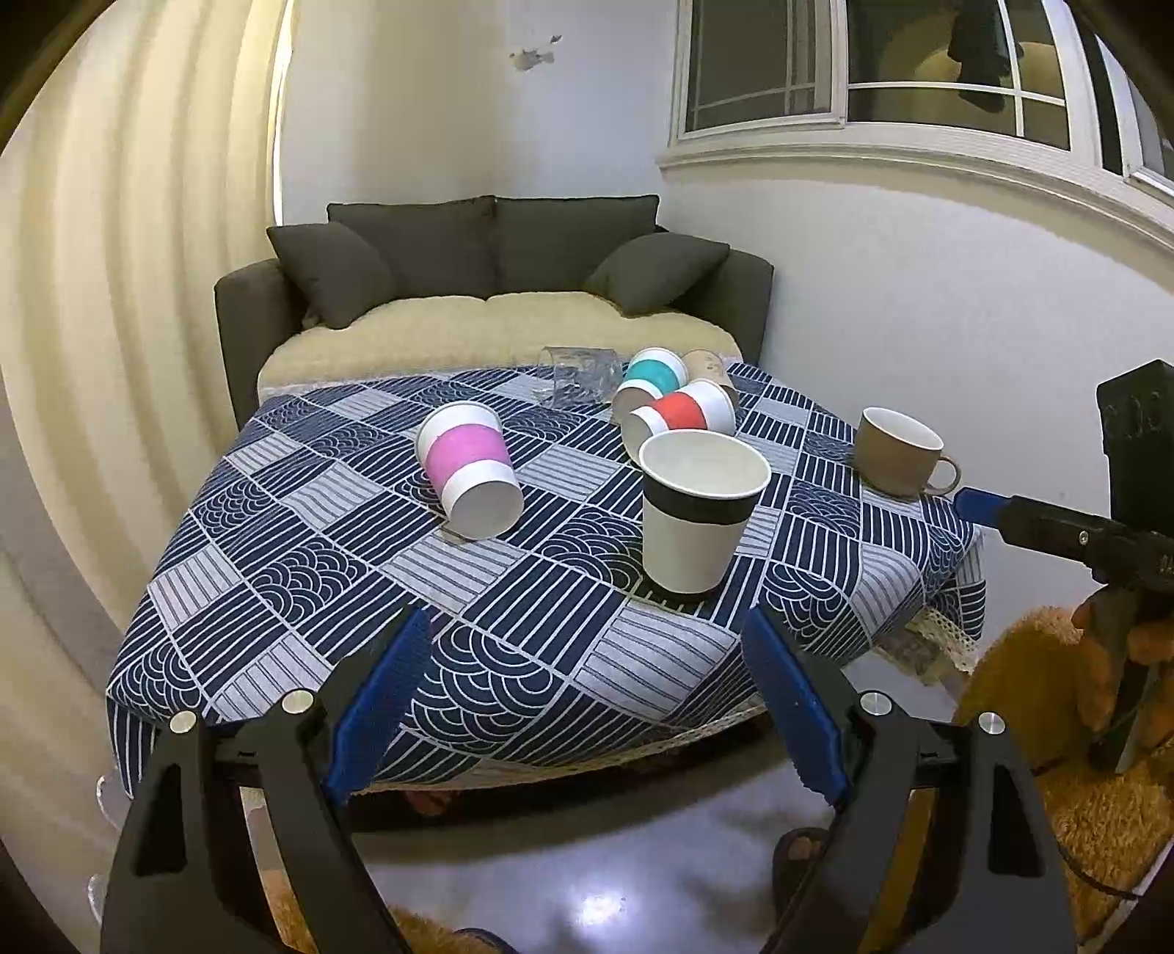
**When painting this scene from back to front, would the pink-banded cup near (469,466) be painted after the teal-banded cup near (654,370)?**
yes

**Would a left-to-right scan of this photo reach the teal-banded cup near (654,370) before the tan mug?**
yes

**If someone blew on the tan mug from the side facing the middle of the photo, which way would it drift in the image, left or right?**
right

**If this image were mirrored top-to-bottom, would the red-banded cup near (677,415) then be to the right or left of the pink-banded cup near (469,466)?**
right

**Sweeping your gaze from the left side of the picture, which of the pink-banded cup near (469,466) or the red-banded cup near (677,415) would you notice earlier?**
the pink-banded cup

